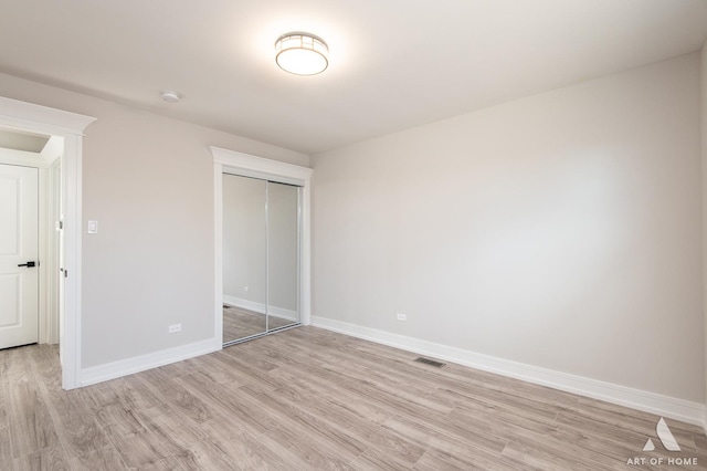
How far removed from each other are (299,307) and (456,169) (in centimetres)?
309

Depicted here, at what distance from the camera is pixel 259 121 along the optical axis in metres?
3.62

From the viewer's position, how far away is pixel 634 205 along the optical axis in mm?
2531

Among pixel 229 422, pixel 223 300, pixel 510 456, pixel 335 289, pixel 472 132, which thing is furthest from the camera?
pixel 335 289

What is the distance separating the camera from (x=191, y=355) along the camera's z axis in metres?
3.62

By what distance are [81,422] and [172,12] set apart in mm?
2862

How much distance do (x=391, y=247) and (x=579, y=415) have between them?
240 centimetres

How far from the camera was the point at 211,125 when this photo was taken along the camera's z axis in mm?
3750

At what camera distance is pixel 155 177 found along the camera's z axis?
3.38 m

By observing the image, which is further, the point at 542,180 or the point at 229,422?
the point at 542,180

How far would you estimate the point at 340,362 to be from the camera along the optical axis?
138 inches

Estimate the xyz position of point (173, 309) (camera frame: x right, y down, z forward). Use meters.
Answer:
(-1.99, 0.81, 3.53)

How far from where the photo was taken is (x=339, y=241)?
467 cm

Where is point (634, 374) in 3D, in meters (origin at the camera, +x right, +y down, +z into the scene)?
(2.23, 1.10, 2.53)

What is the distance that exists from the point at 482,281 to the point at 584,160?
1420mm

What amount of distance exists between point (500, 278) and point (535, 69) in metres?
1.87

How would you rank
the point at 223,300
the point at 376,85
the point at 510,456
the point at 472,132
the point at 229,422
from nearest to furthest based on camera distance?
1. the point at 510,456
2. the point at 229,422
3. the point at 376,85
4. the point at 472,132
5. the point at 223,300

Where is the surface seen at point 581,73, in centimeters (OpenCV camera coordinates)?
(186, -132, 260)

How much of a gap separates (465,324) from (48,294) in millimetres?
5069

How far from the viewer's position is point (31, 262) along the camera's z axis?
3922 mm

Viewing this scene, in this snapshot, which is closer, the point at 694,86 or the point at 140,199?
the point at 694,86

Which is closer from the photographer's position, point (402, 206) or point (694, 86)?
point (694, 86)

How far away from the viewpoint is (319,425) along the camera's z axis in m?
2.32
